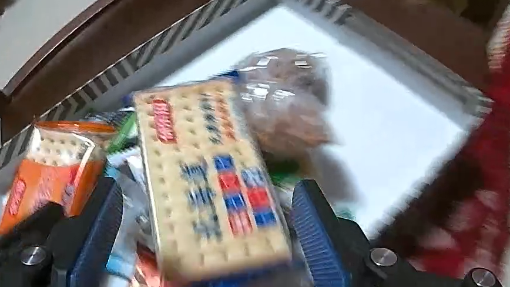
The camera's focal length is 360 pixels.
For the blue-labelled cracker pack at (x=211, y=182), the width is 5.6 cm.
